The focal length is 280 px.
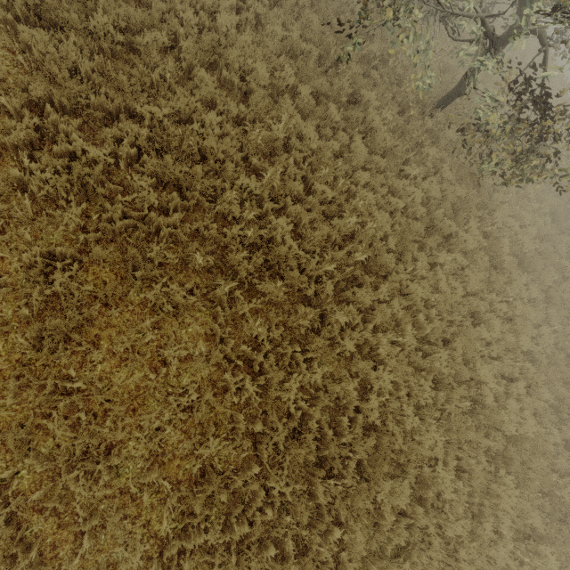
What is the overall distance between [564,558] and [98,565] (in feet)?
31.3

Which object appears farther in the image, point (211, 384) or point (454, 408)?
point (454, 408)

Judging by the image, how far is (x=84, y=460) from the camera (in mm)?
3734

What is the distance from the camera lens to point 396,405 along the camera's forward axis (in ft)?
19.5

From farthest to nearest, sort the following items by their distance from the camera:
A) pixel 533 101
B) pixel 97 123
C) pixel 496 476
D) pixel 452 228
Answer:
pixel 452 228 → pixel 496 476 → pixel 533 101 → pixel 97 123

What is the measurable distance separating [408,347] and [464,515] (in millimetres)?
3434

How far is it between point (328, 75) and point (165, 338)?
830 centimetres

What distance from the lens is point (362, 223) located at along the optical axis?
22.7ft

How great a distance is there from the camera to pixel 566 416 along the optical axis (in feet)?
27.0

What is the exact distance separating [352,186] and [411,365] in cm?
455

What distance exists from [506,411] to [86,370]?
9.07 meters

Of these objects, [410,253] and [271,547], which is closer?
[271,547]

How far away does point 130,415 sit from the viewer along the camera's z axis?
4.08 metres

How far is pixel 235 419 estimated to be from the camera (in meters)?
4.60

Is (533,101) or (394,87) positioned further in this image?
(394,87)

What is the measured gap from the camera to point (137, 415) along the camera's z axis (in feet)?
13.5

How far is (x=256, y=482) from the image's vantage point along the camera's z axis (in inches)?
168

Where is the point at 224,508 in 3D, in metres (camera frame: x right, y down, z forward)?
(-0.90, 3.34, 4.27)

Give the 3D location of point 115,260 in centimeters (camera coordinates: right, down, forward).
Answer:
(-272, -39, 456)

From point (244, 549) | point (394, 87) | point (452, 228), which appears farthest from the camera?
point (394, 87)

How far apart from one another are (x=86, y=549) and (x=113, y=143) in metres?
5.96

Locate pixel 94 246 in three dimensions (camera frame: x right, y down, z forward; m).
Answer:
(-2.97, -0.60, 4.45)

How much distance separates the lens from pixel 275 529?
427 centimetres
